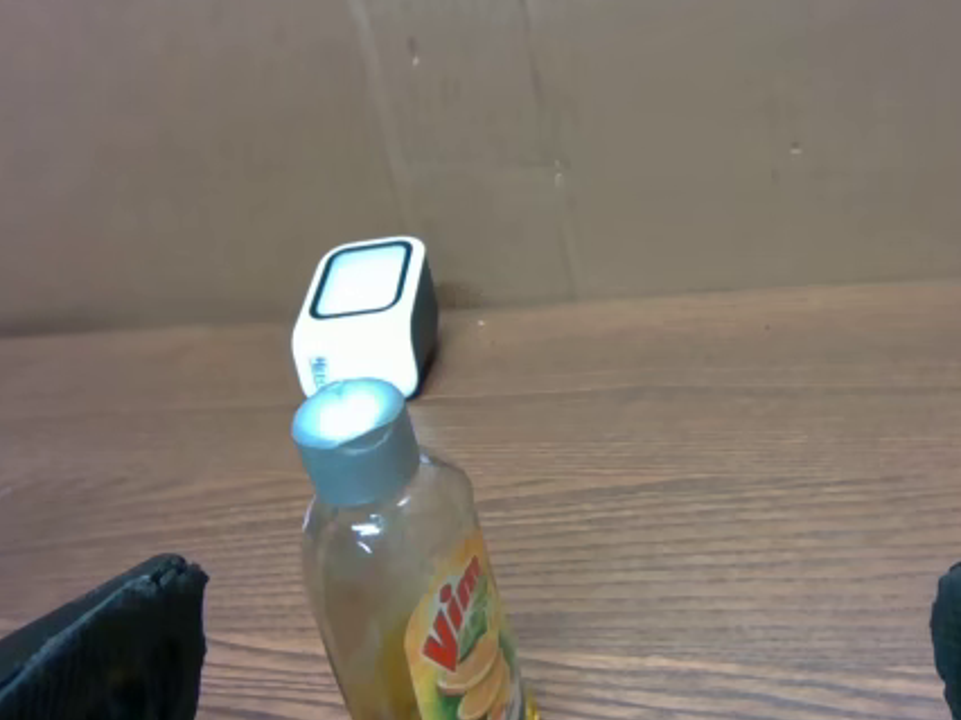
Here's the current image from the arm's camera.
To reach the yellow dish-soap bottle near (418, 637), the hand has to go left.
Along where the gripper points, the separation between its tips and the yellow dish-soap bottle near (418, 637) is 9 cm.
